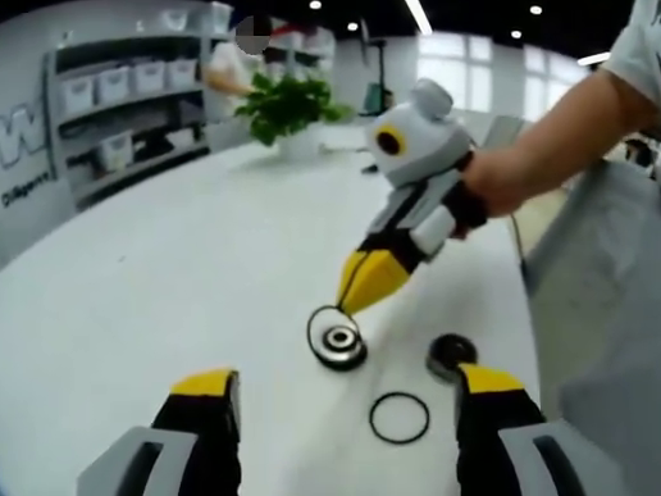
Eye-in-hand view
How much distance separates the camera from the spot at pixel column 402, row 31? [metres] Estimated at 3.406 metres.
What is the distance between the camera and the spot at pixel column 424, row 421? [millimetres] Its depth is about 160 millimetres.
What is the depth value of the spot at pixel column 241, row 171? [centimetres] About 80.4 centimetres from the camera.
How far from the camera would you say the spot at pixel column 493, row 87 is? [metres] Depth: 3.202 metres.
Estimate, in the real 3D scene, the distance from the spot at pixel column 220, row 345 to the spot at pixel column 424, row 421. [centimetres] The distance is about 18.8 centimetres.
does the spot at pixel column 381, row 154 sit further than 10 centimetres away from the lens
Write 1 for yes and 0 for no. 1
